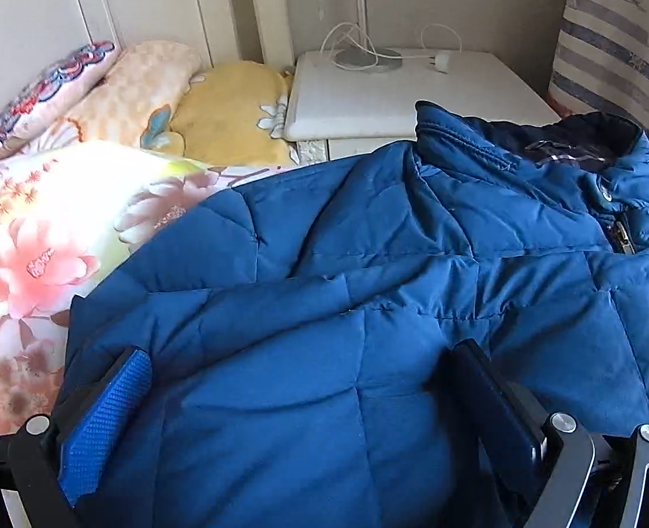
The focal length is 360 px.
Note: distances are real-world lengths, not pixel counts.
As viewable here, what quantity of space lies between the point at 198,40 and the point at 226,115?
0.995 feet

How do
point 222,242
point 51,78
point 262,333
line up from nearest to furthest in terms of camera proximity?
point 262,333, point 222,242, point 51,78

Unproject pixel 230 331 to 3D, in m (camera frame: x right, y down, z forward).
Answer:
(-0.030, 0.022, 0.112)

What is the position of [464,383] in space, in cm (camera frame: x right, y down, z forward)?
(4.3, 3.6, 9.8)

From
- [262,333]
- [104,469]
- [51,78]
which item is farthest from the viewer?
[51,78]

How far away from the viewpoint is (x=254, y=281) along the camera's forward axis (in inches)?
5.42

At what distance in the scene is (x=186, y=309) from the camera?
117 millimetres

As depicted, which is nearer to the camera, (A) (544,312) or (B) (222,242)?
(A) (544,312)

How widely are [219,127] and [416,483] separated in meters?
0.60

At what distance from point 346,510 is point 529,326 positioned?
90 mm

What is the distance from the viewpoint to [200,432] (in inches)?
3.42

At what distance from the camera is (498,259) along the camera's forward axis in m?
0.13

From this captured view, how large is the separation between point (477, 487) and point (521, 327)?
6.2 cm

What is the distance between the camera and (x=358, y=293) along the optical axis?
120 millimetres

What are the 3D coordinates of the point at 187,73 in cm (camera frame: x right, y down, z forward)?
(-28.6, -40.4, 63.8)

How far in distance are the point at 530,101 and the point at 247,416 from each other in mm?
730

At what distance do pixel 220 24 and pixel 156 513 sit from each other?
2.846 feet

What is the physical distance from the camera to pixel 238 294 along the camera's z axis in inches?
4.71

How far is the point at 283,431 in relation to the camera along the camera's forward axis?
0.295ft

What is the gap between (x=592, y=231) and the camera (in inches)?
5.53

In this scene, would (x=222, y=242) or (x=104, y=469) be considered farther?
(x=222, y=242)

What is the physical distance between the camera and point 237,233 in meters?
0.15

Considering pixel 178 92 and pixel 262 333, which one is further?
pixel 178 92
